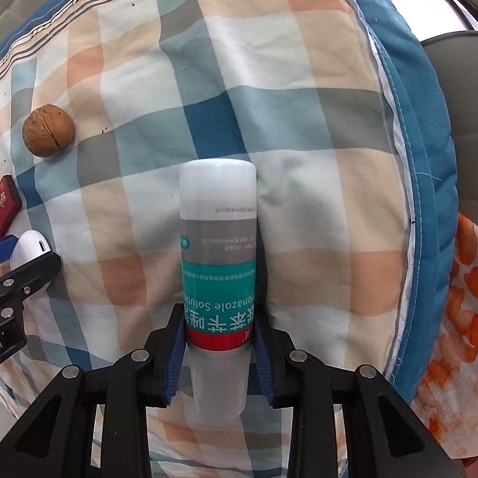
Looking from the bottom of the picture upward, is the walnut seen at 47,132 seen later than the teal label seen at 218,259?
Yes.
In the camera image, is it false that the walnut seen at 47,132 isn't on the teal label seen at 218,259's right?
No.
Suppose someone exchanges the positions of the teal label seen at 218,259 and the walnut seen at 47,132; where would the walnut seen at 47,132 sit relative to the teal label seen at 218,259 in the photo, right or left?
Right.
